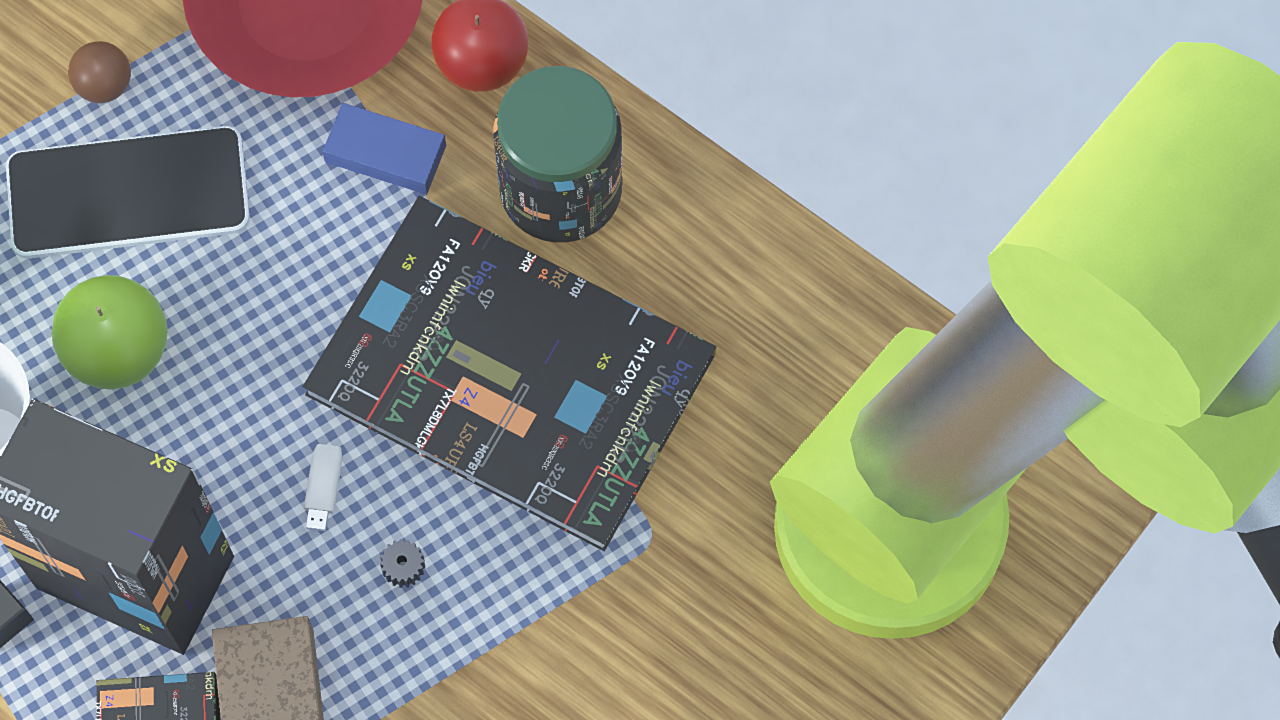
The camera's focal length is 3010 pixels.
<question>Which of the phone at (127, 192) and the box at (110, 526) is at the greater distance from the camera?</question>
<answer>The phone lies farther out.</answer>
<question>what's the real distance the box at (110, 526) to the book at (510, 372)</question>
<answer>It comes to 0.31 m.</answer>
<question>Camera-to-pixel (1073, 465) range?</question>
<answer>Depth: 1.87 m.</answer>
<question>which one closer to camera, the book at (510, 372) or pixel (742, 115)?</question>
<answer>Looks like the book at (510, 372).</answer>
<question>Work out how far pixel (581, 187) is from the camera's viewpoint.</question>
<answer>I'd estimate 1.83 m.</answer>
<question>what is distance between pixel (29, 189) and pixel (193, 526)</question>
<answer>Roughly 0.31 m in a straight line.</answer>
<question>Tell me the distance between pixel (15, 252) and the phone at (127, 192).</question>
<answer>The distance is about 0.08 m.</answer>
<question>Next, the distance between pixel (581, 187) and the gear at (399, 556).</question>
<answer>About 0.25 m.</answer>
